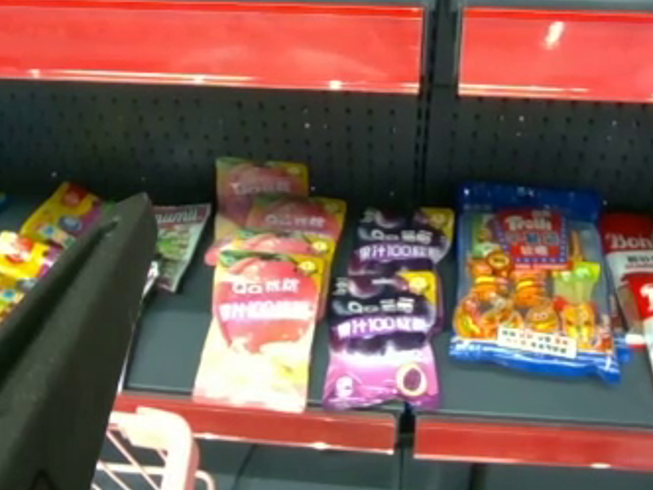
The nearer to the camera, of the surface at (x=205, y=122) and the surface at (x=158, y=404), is the surface at (x=158, y=404).
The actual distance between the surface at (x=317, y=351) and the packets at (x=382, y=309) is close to 3.2 in.
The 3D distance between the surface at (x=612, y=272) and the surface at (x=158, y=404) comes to 19.1 in.
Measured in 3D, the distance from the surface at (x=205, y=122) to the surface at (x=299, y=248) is 7.6 in.
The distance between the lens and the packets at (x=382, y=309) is 26.5 in.
